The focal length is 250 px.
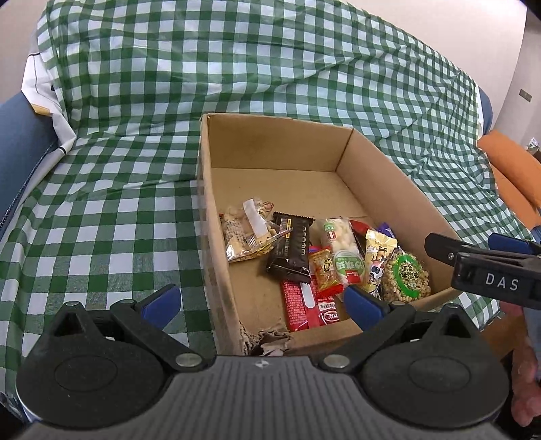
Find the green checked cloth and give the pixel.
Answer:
(118,210)

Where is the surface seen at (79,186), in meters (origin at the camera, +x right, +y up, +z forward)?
(-0.338, 0.072, 0.365)

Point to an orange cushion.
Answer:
(514, 172)

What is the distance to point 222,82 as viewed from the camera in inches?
20.70

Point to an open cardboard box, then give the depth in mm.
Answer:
[270, 142], 419 mm

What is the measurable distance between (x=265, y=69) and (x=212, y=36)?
6.35 inches

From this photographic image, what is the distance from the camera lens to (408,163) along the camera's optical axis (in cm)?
70.1

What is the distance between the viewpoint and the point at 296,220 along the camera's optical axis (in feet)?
1.130

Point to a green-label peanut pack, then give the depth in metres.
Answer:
(407, 274), 0.270 metres

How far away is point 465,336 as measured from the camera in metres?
0.061

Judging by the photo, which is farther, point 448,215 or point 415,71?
point 415,71

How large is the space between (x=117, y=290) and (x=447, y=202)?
806 mm

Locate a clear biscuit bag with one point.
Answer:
(246, 237)

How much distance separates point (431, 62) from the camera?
0.660 m

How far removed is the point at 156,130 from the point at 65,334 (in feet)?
1.861

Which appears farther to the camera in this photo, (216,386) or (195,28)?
(195,28)

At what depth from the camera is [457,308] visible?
0.073 metres

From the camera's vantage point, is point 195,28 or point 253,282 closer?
point 253,282

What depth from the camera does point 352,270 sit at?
0.274 m

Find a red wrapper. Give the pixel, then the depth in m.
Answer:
[300, 304], 0.257 m

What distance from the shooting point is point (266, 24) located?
1.589ft

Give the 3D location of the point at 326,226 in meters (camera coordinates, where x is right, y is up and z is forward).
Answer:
(0.083, -0.001, 0.330)

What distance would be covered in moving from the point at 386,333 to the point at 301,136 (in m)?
0.402
